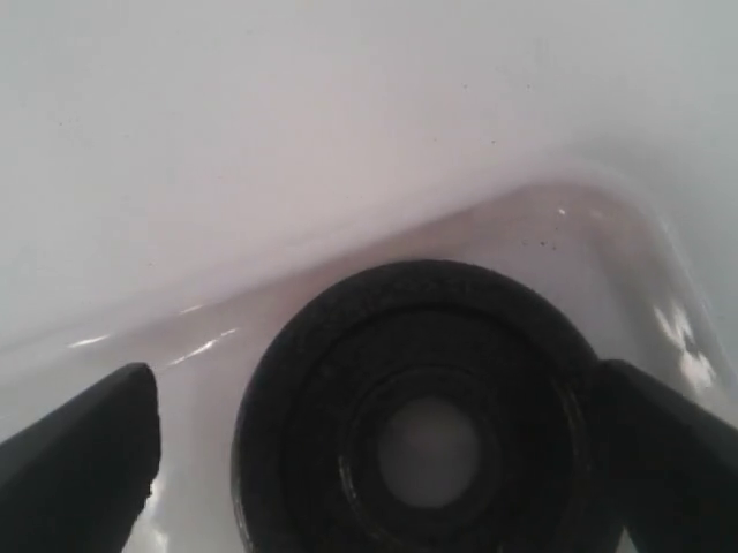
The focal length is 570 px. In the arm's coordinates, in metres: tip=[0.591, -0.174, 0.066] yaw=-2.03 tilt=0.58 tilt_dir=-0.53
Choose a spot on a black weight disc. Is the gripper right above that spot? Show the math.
Black weight disc: pixel (404, 333)
Going straight down, the gripper lands at: (372, 399)
Offset right in the image ≈ 0.007 m
Offset up in the image ≈ 0.015 m
Image right, in the arm's axes = (cos(yaw), sin(yaw)) = (cos(-2.03), sin(-2.03)) = (-0.443, -0.896)
Image up, in the arm's axes = (-sin(yaw), cos(yaw)) = (0.896, -0.443)
Move = offset right · image right + offset up · image up = 0.007 · (-0.443, -0.896) + 0.015 · (0.896, -0.443) = (0.010, -0.013) m
Target = tip + move = (0.591, -0.174) + (0.010, -0.013) = (0.601, -0.187) m
Distance to move = √(0.010² + (-0.013)²) = 0.016 m
Lined up (within 0.02 m)? 0.016 < 0.02, so yes
